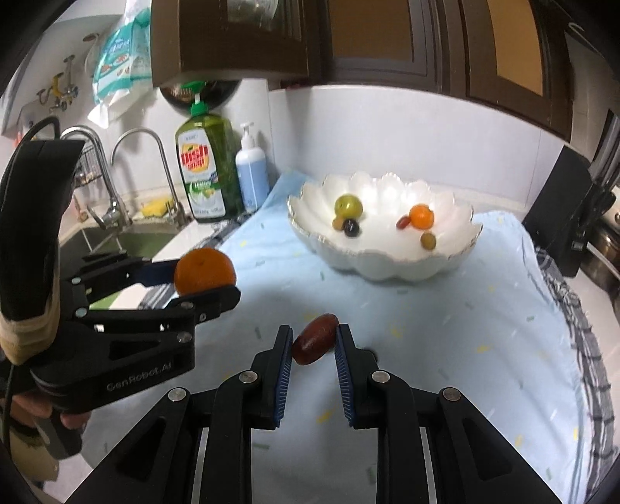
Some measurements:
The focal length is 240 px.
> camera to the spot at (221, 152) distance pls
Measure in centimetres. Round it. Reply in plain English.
The distance between the camera and the spot at (221, 152) comes out to 37 cm.
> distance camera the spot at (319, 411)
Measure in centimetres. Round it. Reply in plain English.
In camera coordinates, the spot at (319, 411) has a depth of 17 cm.
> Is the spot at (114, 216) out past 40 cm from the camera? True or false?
True.
